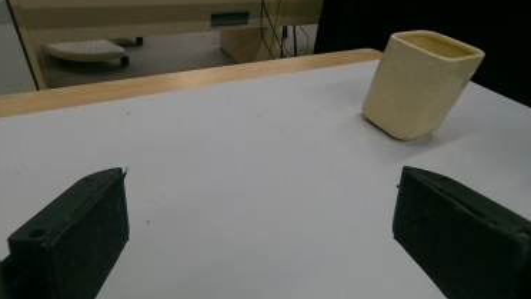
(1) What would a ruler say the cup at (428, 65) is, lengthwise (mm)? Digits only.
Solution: 135
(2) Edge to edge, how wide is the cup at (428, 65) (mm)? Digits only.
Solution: 95
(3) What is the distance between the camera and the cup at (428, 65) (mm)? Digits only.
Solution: 326
